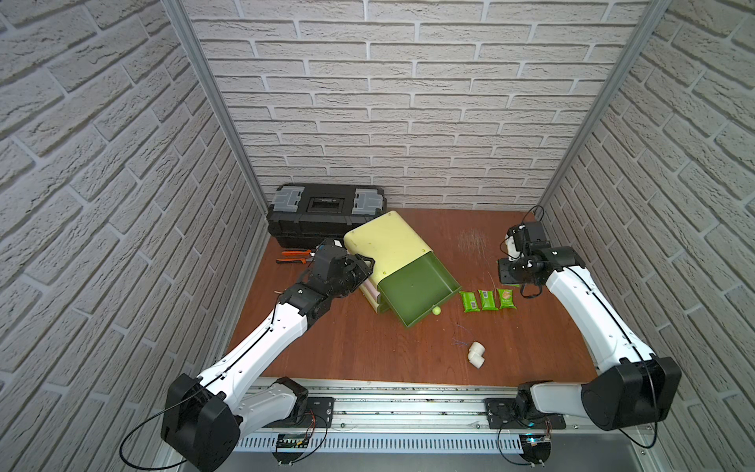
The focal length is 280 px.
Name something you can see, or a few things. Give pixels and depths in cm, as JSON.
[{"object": "white plastic pipe elbow", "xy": [476, 351], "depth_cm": 83.6}, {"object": "black plastic toolbox", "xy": [299, 216], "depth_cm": 97.2}]
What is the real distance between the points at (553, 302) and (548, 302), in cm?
1.6
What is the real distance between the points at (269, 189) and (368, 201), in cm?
46.1
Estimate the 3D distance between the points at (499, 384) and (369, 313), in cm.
43.4
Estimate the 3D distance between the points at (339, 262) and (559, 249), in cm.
44.6
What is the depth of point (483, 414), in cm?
77.2
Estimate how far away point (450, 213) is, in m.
1.242
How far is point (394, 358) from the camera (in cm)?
85.2
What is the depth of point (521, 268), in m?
0.651
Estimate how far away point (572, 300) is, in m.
0.503
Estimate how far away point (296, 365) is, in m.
0.835
